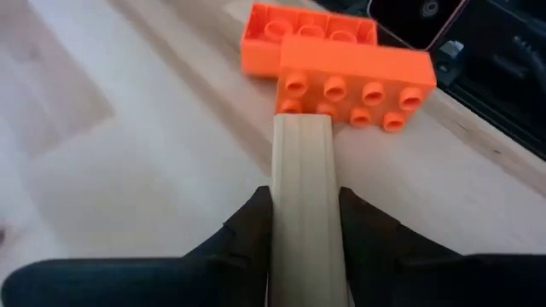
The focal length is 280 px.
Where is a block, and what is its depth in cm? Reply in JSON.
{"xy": [363, 83], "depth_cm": 10.5}
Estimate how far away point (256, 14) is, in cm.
12.5
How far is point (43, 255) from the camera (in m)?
0.09
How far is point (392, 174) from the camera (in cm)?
11.5
